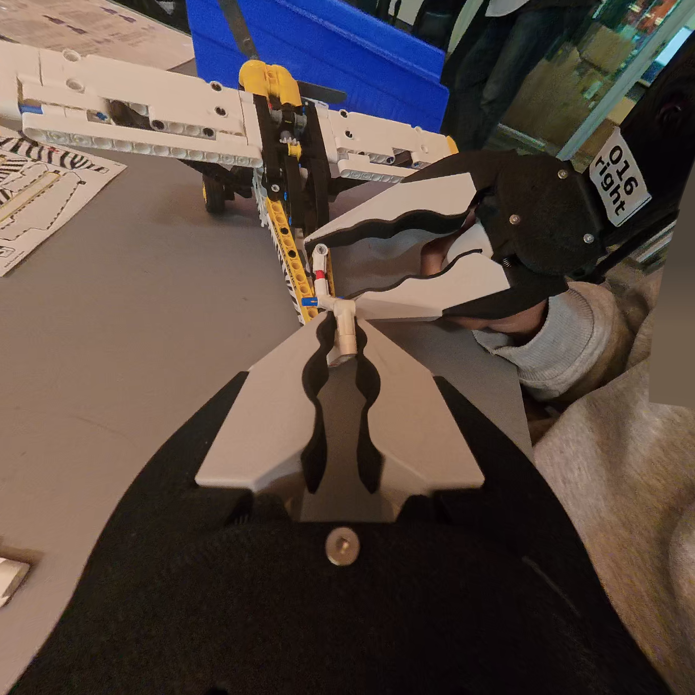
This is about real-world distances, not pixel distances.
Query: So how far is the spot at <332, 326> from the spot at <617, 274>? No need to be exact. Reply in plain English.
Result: Around 279 cm, point to point.
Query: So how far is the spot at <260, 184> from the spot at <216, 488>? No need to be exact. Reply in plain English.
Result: Around 18 cm, point to point.
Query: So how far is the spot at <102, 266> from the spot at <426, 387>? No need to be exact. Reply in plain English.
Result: Around 23 cm, point to point.
